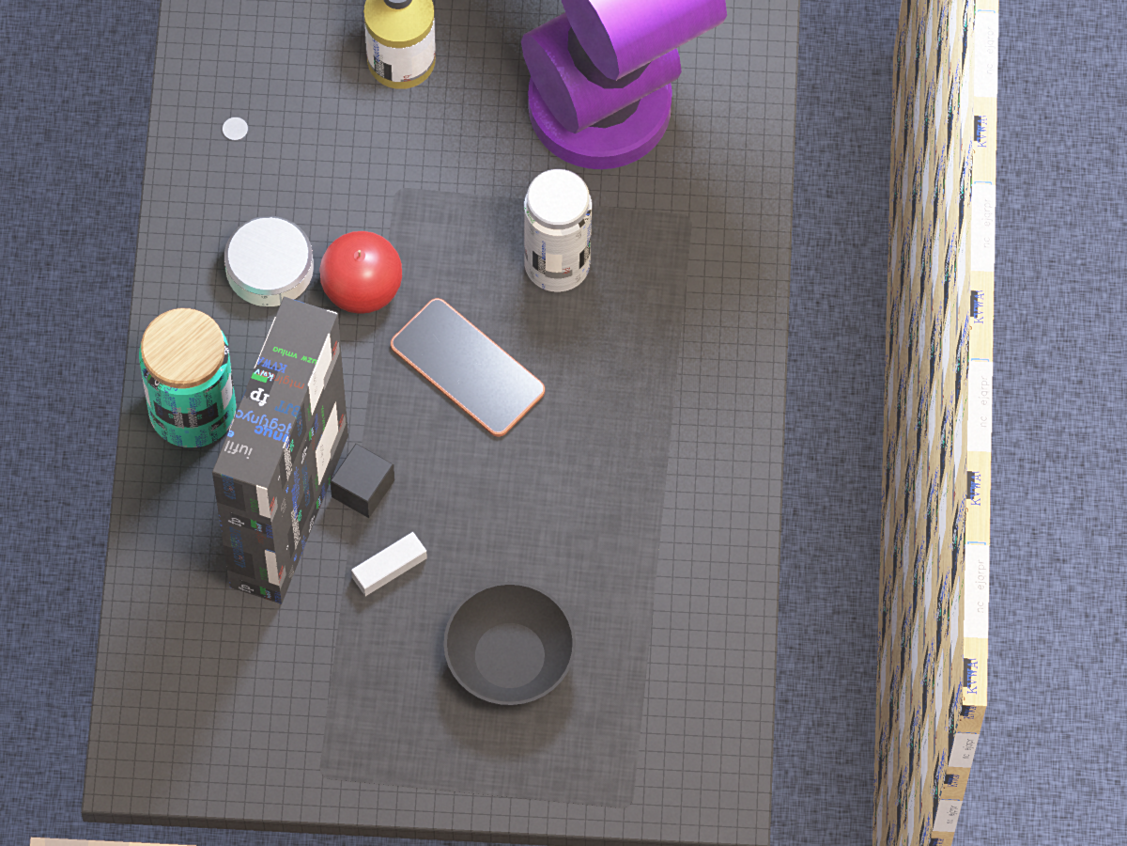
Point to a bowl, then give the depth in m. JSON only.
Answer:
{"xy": [509, 643], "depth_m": 4.468}

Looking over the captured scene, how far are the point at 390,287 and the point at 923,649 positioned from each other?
0.617 metres

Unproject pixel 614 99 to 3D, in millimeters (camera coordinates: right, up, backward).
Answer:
(49, 311, -4574)

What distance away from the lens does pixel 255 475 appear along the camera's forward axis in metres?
4.239

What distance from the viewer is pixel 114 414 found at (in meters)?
5.484

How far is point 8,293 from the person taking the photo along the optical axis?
5.545 m

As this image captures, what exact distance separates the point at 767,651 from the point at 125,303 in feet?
4.356

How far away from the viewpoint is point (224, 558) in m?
4.506

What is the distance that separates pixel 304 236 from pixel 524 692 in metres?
0.509

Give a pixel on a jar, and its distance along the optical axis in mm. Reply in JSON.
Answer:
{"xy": [557, 230], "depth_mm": 4499}

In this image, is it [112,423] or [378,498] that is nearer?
[378,498]

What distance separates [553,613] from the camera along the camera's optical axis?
4.458 m

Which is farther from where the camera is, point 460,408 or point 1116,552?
point 1116,552

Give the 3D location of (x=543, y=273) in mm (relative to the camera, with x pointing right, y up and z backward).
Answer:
(-19, 144, -4583)

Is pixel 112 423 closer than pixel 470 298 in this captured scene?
No

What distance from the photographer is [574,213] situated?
4.488 meters

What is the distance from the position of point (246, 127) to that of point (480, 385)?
14.37 inches

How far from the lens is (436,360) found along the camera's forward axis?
4581 mm

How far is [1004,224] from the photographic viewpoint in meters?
5.590
